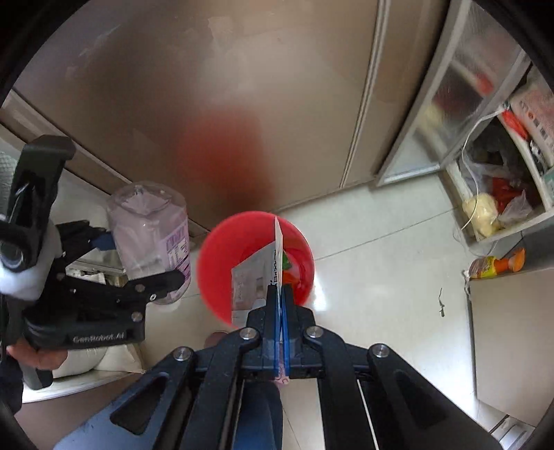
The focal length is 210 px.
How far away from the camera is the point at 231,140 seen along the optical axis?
26.5 centimetres

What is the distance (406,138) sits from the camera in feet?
1.063

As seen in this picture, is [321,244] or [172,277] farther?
[321,244]

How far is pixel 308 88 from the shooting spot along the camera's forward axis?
0.211 metres

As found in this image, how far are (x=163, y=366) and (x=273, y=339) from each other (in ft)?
0.148

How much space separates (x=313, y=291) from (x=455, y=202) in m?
0.576

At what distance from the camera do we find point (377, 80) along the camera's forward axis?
0.678ft

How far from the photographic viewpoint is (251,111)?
8.96 inches

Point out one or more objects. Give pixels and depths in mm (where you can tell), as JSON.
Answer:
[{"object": "red bin", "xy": [221, 262], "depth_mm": 439}, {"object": "tiled floor", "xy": [381, 249], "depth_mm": 550}, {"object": "printed refill pouch", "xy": [250, 283]}]

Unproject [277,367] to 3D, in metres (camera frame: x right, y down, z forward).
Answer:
(-0.001, 0.048, 0.066)

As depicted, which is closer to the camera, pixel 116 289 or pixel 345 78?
pixel 116 289

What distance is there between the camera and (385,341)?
0.487 meters

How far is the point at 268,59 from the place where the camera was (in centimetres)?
15.9

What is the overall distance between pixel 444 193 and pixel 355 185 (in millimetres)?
360

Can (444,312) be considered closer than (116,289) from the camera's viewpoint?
No

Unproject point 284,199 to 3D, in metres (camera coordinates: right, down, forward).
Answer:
(0.011, -0.088, 0.512)

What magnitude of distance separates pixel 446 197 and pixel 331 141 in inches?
20.94

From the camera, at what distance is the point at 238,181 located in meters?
0.372
